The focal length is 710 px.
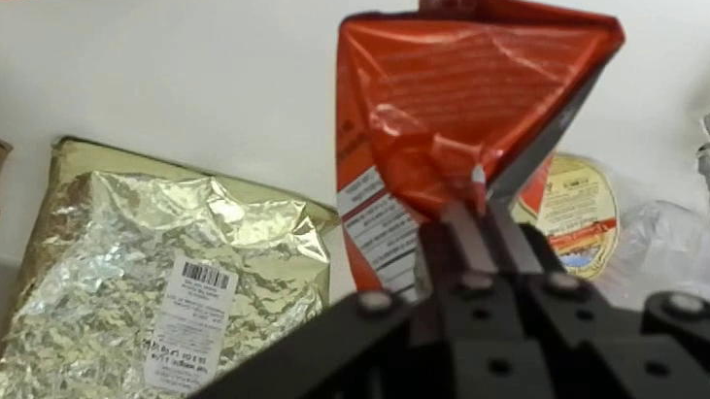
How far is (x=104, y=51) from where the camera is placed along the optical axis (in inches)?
20.99

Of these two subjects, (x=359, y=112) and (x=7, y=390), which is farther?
(x=7, y=390)

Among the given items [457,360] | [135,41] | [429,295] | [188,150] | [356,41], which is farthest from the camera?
[188,150]

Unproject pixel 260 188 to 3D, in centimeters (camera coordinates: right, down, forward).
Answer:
(-8.9, -1.0, 67.2)

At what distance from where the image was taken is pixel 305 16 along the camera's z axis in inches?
19.63

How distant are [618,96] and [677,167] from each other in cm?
12.3

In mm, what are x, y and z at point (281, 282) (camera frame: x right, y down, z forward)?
(-69, 77, 664)

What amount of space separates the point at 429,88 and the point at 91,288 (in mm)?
505

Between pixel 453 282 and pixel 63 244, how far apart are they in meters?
0.533

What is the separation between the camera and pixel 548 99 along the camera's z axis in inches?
6.14

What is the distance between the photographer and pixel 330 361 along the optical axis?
106mm

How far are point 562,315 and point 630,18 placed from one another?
429mm

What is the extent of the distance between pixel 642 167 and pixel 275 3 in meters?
0.364

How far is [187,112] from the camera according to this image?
23.30 inches

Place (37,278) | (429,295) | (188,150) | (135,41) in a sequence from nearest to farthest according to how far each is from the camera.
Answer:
(429,295), (135,41), (37,278), (188,150)

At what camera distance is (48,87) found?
1.868 ft

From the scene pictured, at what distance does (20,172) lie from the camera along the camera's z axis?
65.5 centimetres

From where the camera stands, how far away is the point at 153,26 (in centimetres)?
50.9

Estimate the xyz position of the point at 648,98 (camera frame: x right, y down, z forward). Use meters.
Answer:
(0.231, -0.080, 0.564)

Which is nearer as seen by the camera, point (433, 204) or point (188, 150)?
point (433, 204)

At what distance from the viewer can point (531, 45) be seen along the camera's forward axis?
0.507 ft

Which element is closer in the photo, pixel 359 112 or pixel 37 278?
pixel 359 112

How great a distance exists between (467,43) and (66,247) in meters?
0.518
